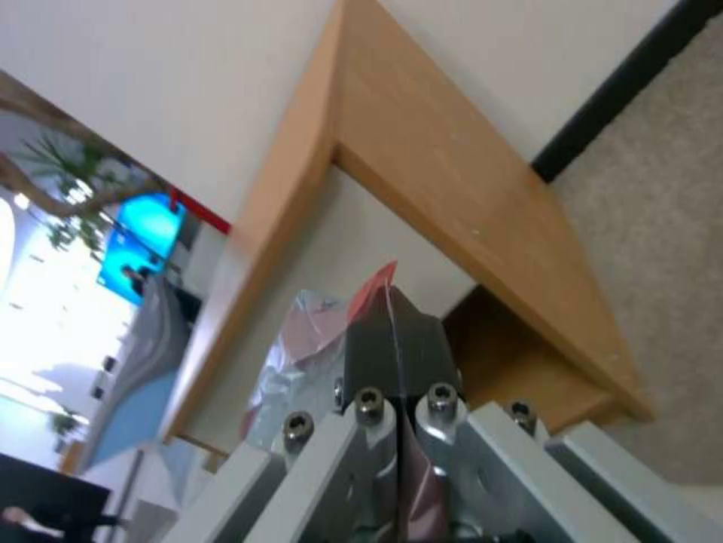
What's the difference between how far the spot at 357,268 is and how far the spot at 349,181 is from the camera? Answer: approximately 5.2 centimetres
dist the spot at 343,85 to the spot at 163,75? Answer: approximately 44.1 centimetres
Judging by depth only, is the table at 453,173 nearer to the viewer than the spot at 343,85? Answer: no
Please compute the straight-line distance between the table at 453,173 and the spot at 349,181. Answer: approximately 14.2 centimetres
Which one is more distant from the lens: the spot at 628,216 or the spot at 694,435? Answer: the spot at 628,216
